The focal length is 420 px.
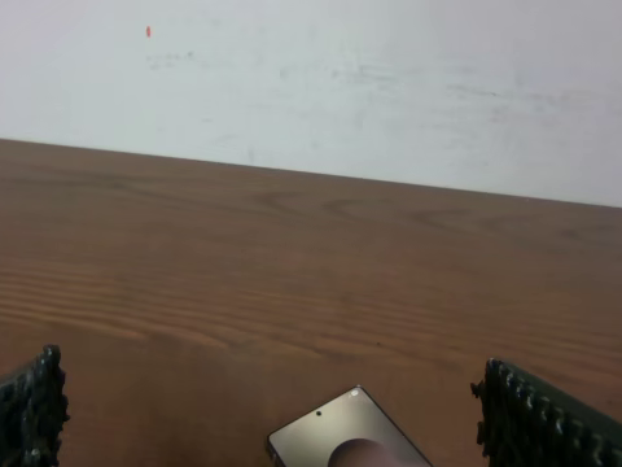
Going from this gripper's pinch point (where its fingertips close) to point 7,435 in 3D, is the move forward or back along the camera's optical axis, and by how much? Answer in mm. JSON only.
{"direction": "back", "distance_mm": 23}

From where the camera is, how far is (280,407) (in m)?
0.278

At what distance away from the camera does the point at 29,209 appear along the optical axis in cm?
43.5

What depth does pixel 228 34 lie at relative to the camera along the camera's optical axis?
52.4 cm

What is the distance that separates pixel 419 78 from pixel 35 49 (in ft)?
1.657

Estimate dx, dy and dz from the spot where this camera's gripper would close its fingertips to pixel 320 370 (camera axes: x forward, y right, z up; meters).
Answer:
(0.215, 0.014, -0.066)

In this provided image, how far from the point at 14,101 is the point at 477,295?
0.640m

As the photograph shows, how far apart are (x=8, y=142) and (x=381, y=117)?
0.531 meters

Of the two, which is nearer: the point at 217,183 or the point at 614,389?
the point at 614,389

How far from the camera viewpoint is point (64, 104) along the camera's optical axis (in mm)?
561

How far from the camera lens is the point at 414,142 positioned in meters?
0.600

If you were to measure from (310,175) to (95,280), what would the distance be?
1.111 feet

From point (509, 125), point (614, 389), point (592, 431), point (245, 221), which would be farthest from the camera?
point (509, 125)

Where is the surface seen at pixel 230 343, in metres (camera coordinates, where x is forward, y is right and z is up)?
(0.318, -0.062, -0.084)

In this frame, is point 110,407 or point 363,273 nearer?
point 110,407

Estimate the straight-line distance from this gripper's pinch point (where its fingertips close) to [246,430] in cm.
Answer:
19.0

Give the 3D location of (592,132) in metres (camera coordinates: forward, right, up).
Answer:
(0.607, 0.390, 0.140)

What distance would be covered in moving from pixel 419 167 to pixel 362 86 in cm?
14.6

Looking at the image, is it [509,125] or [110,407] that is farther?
[509,125]

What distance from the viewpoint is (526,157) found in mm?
620

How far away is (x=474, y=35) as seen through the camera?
534mm

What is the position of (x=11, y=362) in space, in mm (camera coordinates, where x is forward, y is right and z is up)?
(272, -205, -88)

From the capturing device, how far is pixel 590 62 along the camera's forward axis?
0.559 meters

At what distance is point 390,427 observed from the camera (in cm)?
26.5

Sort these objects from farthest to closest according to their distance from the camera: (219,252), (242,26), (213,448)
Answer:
(242,26)
(219,252)
(213,448)

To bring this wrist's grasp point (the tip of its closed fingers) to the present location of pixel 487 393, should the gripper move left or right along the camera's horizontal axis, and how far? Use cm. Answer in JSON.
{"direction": "right", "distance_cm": 4.7}
